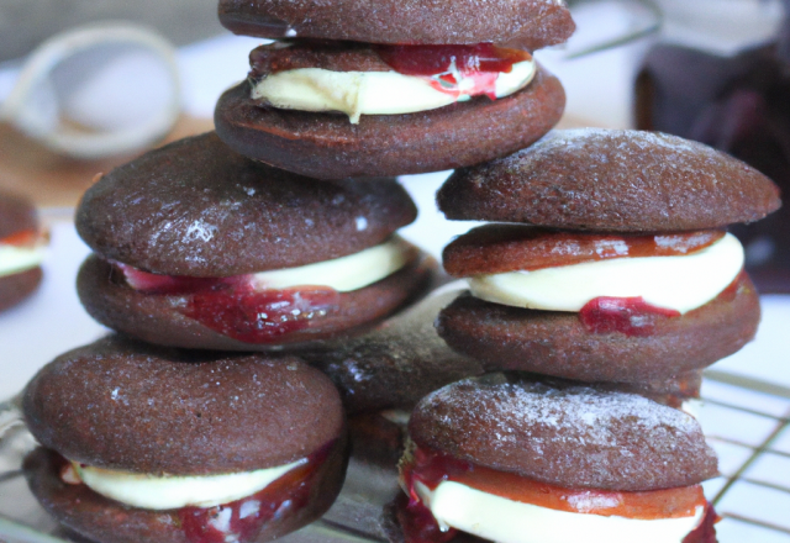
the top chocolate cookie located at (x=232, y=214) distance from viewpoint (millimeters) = 263
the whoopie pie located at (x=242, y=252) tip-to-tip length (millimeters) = 71
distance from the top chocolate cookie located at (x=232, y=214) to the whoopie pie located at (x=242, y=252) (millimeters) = 9
